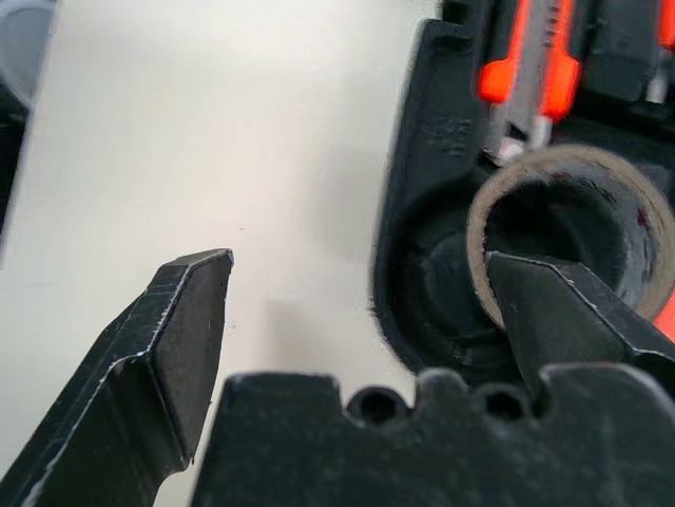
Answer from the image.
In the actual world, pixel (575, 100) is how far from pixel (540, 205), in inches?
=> 1.4 inches
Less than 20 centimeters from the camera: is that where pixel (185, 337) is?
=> yep
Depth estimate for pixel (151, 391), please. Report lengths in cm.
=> 6.2 centimeters
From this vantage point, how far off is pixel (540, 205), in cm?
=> 12.1 centimeters
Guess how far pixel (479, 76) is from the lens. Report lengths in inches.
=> 4.8 inches
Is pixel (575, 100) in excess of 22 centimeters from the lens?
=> nope
